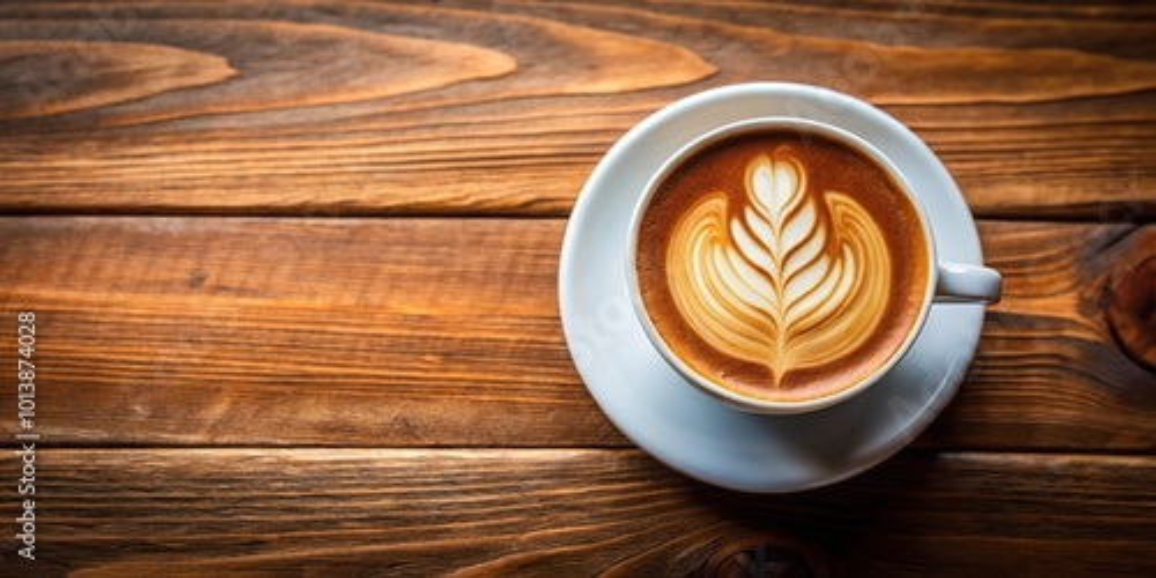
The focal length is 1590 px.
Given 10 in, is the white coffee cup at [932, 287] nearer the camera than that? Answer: No
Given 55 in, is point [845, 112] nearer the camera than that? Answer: Yes
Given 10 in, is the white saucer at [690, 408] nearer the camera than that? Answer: No
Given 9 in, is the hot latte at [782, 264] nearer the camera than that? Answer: No
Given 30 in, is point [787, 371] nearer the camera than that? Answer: Yes
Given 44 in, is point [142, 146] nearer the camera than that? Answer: Yes
